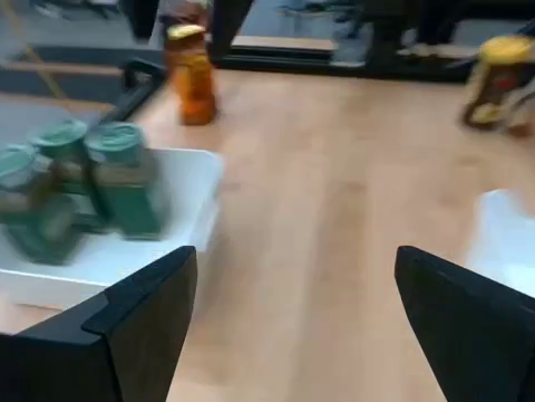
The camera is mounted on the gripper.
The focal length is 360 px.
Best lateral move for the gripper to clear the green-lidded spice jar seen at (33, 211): right.
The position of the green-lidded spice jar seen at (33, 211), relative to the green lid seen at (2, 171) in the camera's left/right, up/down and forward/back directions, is 0.9 cm to the right, 3.1 cm down and 2.4 cm forward.
